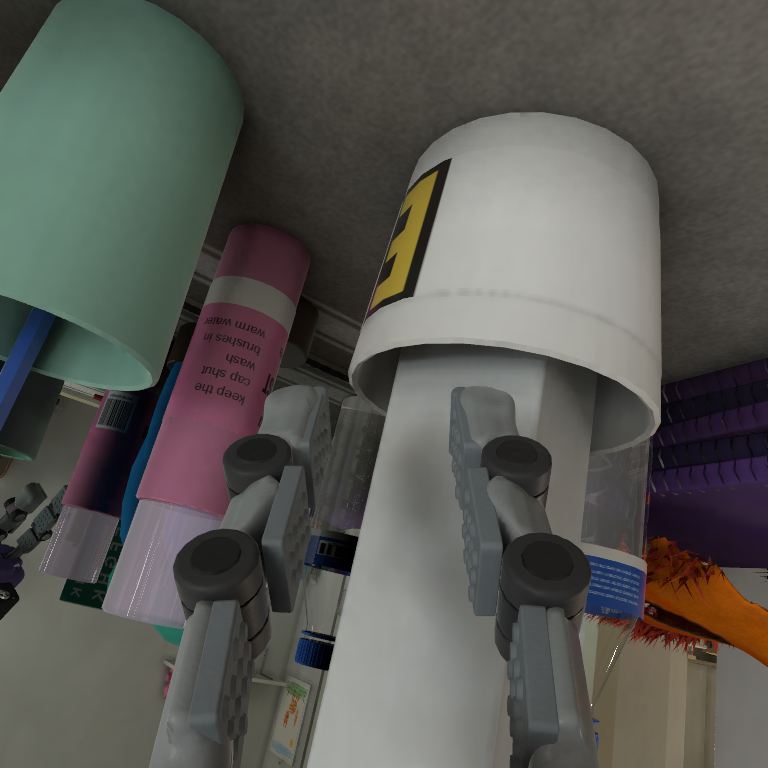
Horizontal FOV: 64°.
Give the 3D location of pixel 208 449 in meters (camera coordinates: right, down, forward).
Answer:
(-0.073, 0.027, 0.257)

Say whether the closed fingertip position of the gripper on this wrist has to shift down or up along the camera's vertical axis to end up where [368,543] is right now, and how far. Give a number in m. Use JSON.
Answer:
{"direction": "down", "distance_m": 0.032}

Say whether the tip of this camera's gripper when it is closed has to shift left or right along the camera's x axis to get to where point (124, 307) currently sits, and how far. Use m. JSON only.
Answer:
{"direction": "left", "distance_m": 0.073}

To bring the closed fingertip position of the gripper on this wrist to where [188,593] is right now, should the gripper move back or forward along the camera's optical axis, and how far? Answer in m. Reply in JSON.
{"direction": "back", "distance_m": 0.040}

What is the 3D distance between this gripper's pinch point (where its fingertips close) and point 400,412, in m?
0.065

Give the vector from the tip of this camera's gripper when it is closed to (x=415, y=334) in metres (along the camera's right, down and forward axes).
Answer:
(0.008, -0.029, 0.046)

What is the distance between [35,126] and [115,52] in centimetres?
3.4

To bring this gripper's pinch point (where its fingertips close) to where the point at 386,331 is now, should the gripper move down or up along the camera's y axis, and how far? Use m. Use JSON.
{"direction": "up", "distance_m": 0.031}

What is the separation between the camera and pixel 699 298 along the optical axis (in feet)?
0.900

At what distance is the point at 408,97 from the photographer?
20.5 cm

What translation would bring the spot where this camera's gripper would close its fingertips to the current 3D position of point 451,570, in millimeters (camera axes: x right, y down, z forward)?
(17, 35, 36)

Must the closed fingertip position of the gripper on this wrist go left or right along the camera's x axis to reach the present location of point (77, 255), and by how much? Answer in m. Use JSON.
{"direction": "left", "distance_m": 0.081}

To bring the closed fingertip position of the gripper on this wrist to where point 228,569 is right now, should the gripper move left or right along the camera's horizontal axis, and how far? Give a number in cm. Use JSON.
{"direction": "left", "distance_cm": 2.4}

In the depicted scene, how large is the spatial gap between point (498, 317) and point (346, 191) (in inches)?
4.68

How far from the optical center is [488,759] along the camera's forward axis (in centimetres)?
14.3

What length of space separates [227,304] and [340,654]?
165mm

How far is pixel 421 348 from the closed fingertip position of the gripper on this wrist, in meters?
0.077

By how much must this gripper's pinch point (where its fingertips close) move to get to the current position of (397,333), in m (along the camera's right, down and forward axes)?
(0.003, -0.030, 0.051)

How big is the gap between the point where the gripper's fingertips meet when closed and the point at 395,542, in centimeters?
5.6

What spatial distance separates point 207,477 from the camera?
25.4 cm
